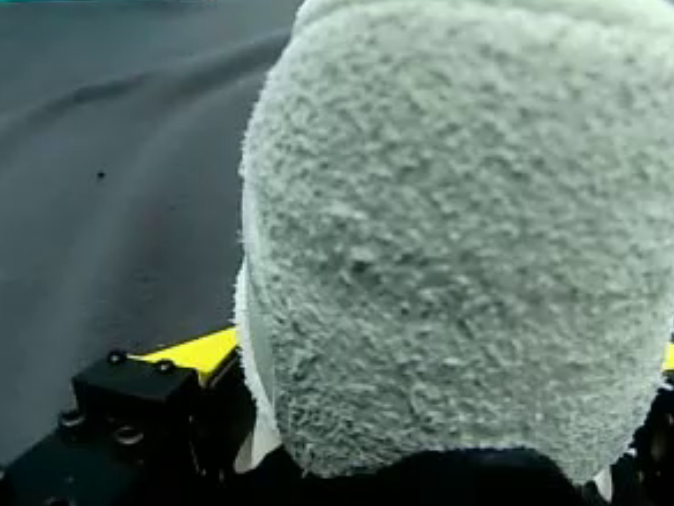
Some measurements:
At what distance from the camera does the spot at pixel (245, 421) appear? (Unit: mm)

Roughly 96 mm.

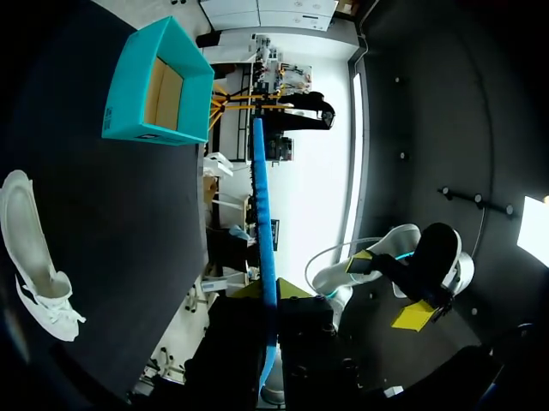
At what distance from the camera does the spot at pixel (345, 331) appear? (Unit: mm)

Roughly 3454 mm.

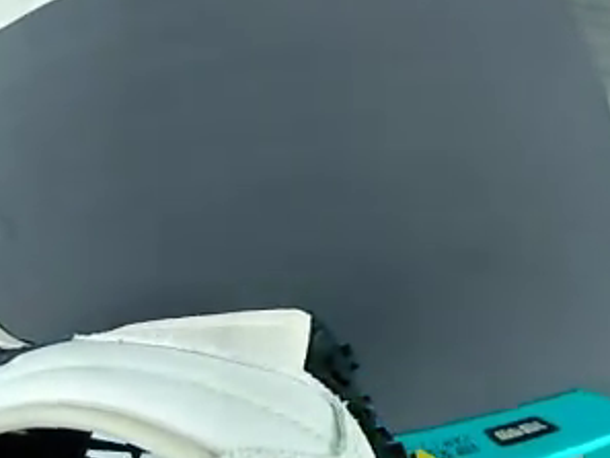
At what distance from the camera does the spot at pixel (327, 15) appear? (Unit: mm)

Roughly 476 mm.

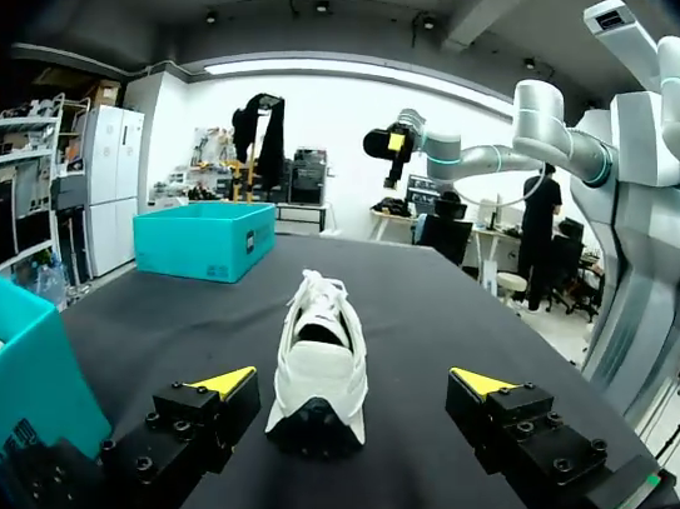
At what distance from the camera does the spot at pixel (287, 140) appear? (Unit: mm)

Roughly 3098 mm.

